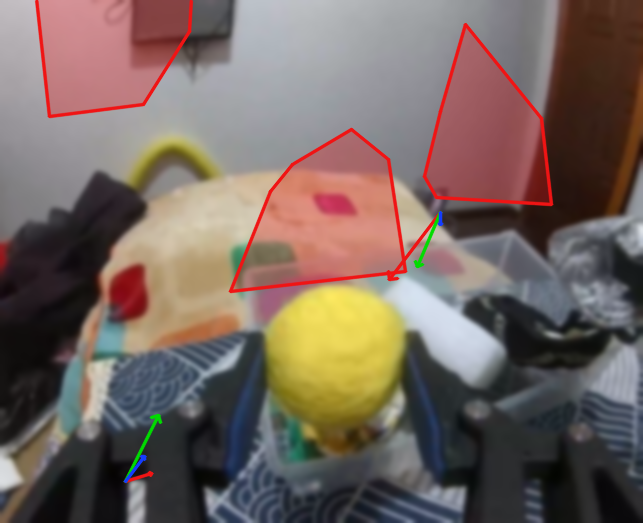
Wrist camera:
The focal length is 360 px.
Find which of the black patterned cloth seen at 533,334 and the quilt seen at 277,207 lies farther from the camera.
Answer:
quilt
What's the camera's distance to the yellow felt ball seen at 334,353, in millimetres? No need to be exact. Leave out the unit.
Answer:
103
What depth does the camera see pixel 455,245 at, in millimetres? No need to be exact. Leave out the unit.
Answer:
304
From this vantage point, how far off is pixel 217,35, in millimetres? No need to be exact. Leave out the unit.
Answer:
1108
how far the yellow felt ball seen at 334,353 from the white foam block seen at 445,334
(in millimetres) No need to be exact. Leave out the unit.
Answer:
106
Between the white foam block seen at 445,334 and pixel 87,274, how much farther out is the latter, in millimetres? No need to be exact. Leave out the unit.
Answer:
397
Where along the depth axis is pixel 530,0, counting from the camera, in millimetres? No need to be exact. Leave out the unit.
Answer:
1436
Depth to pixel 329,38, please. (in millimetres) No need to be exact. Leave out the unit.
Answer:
1313
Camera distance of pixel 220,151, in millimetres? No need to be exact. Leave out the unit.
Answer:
1434
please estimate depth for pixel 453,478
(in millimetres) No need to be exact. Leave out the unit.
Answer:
65
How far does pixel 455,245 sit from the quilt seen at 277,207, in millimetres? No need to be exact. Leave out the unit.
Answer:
492
